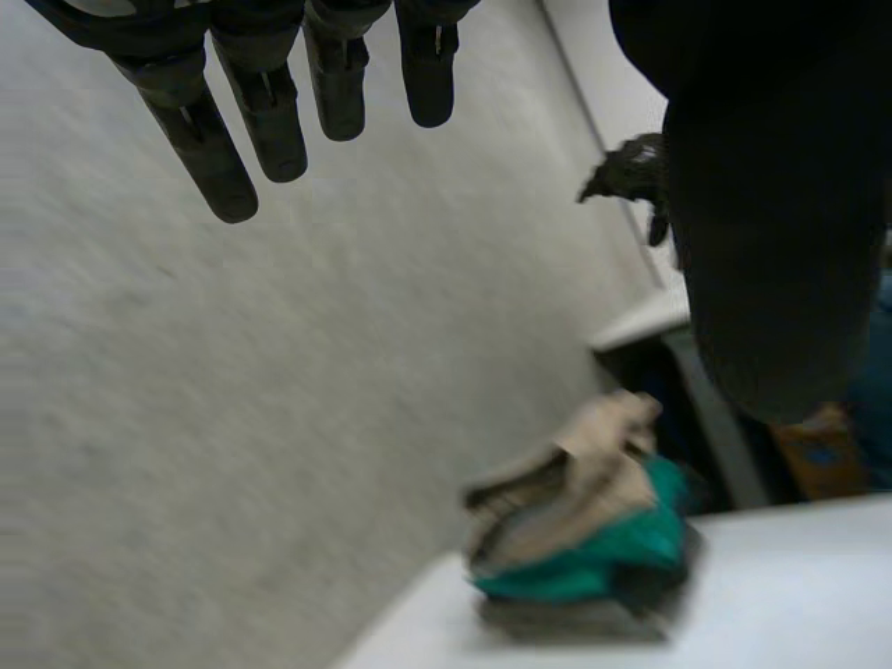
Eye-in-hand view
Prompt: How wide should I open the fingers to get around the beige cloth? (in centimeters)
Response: 9.2

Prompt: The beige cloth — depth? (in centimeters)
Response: 56.6

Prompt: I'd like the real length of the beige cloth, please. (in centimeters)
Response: 23.5

